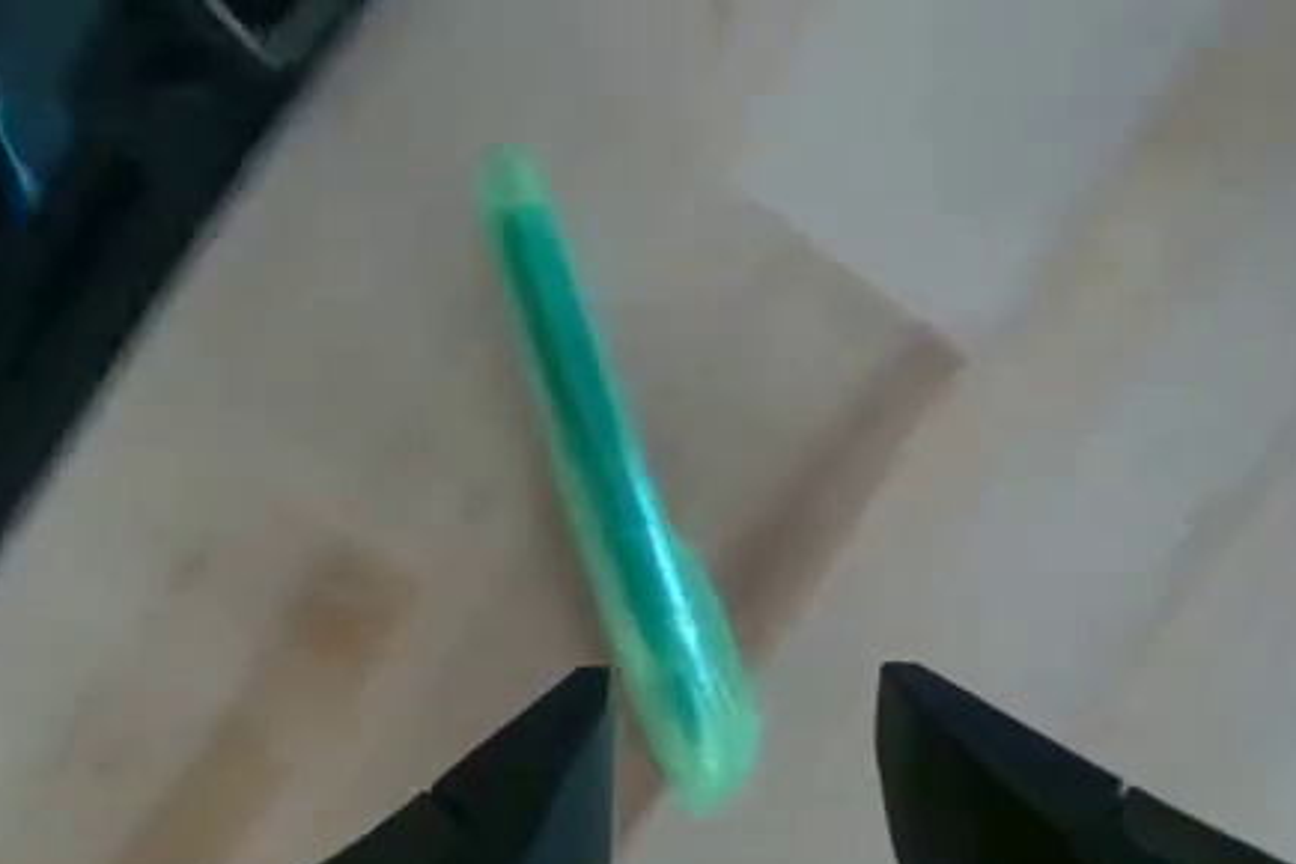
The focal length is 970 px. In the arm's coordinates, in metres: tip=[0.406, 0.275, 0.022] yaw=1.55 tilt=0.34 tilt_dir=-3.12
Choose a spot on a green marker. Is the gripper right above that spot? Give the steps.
Green marker: at (662, 615)
Spot straight below the gripper: (743, 669)
Offset right in the picture: about -0.011 m
Offset up in the picture: about 0.008 m
Picture right, in the arm's axes = (cos(yaw), sin(yaw)) = (cos(1.55), sin(1.55)) = (0.021, 1.000)
Picture up, in the arm's axes = (-sin(yaw), cos(yaw)) = (-1.000, 0.021)
Move = offset right * picture right + offset up * picture up = -0.011 * (0.021, 1.000) + 0.008 * (-1.000, 0.021) = (-0.008, -0.011) m
Goal = tip + move = (0.406, 0.275) + (-0.008, -0.011) = (0.398, 0.264) m
Length of the move = sqrt((-0.008)^2 + (-0.011)^2) = 0.014 m
Lined up (within 0.02 m)? 0.014 < 0.02, so yes
